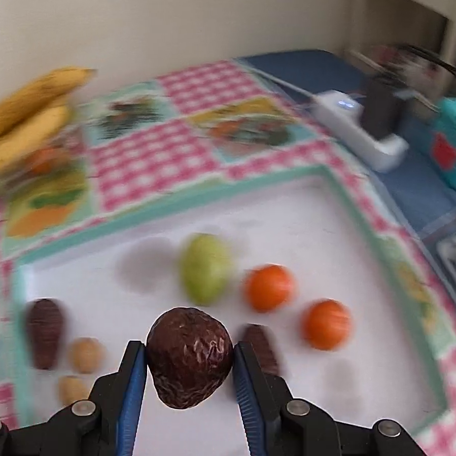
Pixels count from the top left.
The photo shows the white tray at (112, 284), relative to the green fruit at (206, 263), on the left.
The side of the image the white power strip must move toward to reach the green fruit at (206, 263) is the left.
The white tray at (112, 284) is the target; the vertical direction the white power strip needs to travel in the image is down.
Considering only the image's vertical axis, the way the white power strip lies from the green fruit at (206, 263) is up.
